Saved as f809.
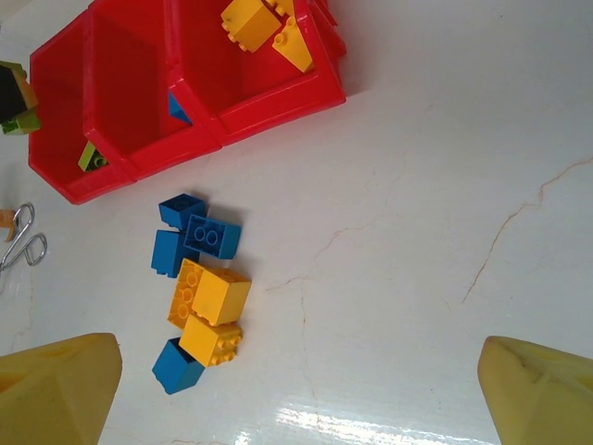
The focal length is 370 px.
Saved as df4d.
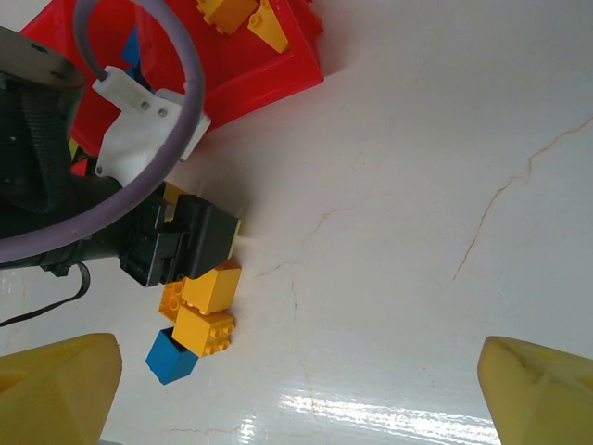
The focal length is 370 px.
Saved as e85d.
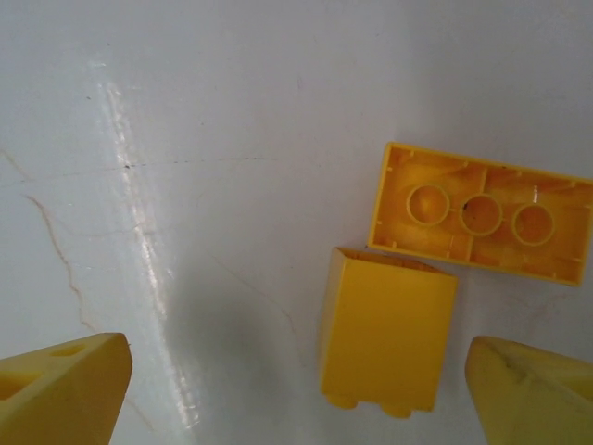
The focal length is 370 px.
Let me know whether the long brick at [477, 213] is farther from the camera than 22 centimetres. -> no
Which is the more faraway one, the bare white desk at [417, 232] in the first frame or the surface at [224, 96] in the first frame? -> surface at [224, 96] in the first frame
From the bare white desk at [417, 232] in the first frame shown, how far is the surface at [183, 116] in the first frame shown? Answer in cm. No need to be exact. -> 24
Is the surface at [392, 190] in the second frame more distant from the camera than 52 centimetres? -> no
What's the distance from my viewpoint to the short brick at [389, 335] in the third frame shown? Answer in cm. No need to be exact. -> 10
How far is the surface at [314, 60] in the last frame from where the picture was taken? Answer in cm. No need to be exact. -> 13
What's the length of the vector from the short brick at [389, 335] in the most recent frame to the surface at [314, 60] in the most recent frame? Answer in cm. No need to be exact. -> 9
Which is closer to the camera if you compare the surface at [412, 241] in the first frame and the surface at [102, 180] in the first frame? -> surface at [412, 241] in the first frame
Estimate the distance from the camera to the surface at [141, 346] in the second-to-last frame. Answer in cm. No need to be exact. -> 39
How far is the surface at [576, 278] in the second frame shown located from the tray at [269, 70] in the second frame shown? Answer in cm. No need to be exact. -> 24
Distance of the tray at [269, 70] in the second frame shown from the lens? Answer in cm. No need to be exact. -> 26
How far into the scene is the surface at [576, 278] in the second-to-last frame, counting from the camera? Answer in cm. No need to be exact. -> 20
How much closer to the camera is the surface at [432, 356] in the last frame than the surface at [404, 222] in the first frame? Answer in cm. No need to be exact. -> 17
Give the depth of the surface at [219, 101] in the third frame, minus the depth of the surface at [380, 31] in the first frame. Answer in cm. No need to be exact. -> -16
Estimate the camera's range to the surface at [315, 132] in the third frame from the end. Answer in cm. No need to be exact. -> 31
